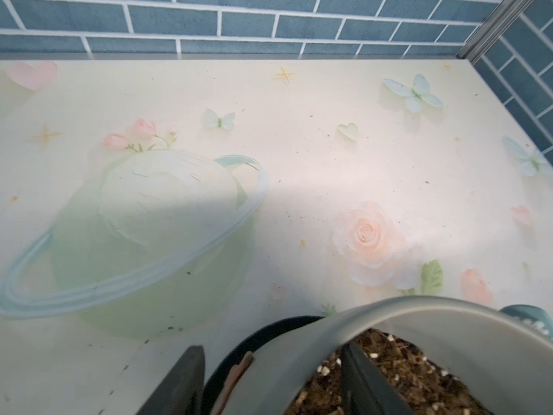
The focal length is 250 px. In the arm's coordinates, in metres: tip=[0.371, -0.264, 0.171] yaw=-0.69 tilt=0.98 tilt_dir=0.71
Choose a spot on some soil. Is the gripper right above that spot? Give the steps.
Soil: at (435, 392)
Spot straight below the gripper: (230, 348)
Gap right in the image ≈ 0.123 m
Gap up in the image ≈ -0.024 m
Image right, in the arm's axes = (cos(yaw), sin(yaw)) = (cos(-0.69), sin(-0.69)) = (0.771, -0.637)
Image up, in the arm's axes = (-sin(yaw), cos(yaw)) = (0.637, 0.771)
Move = gap right × image right + gap up × image up = 0.123 × (0.771, -0.637) + (-0.024) × (0.637, 0.771) = (0.080, -0.097) m
Target = tip + move = (0.371, -0.264) + (0.080, -0.097) = (0.451, -0.361) m
Distance to move = √(0.080² + (-0.097)²) = 0.126 m
Lined up (within 0.02 m)? 0.126 ≥ 0.02, so no
